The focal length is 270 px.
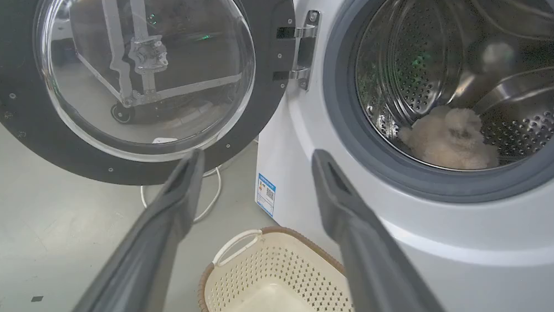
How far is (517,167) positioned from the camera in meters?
0.332

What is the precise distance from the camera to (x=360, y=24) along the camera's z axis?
1.394ft

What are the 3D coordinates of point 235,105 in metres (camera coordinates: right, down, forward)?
(-0.063, -0.076, 0.396)

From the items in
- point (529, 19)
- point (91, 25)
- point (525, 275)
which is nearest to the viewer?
point (91, 25)

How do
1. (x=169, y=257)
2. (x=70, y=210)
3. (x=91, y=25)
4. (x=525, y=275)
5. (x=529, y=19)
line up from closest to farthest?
(x=169, y=257) < (x=91, y=25) < (x=525, y=275) < (x=529, y=19) < (x=70, y=210)

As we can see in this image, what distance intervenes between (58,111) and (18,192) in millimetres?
694

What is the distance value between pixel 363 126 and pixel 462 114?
0.168 meters

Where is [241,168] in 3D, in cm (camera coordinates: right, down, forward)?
(-13.0, 4.6, 97.2)

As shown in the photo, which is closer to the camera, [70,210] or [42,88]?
[42,88]

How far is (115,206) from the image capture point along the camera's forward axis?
762 millimetres

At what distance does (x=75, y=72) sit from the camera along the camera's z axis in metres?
0.309

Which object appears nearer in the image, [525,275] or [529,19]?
[525,275]

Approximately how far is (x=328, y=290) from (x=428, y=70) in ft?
1.908

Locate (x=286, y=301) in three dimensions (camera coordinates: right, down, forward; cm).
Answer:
(1.8, 31.2, 59.9)

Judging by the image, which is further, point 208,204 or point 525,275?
point 208,204

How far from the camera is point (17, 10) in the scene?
10.69 inches

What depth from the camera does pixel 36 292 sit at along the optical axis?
1.767 ft

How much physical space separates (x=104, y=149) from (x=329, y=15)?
40.3 centimetres

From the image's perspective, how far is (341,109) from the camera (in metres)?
0.492

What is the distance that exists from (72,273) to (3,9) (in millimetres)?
570

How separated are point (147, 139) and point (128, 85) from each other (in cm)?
8.1

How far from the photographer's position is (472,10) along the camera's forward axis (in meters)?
0.594

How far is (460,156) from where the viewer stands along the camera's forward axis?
1.678 feet
